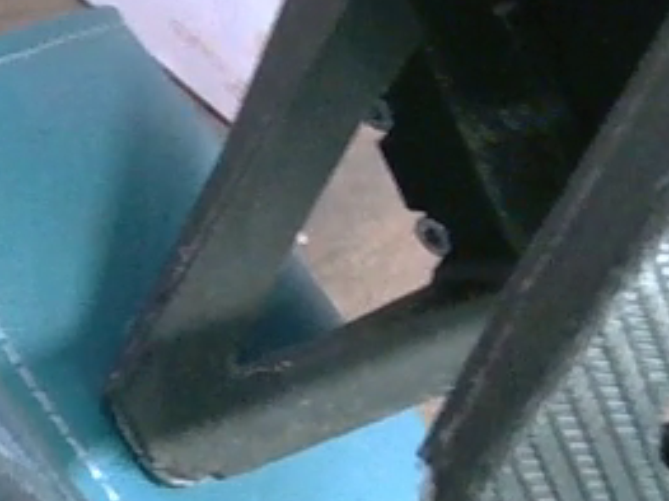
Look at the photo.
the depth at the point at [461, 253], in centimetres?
approximately 14.7 centimetres

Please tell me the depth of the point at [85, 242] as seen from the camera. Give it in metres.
approximately 0.113 metres

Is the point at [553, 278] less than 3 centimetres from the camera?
no

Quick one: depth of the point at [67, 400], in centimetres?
approximately 9.9 centimetres

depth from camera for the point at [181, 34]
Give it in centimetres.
approximately 18.6 centimetres

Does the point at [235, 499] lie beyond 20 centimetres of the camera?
no

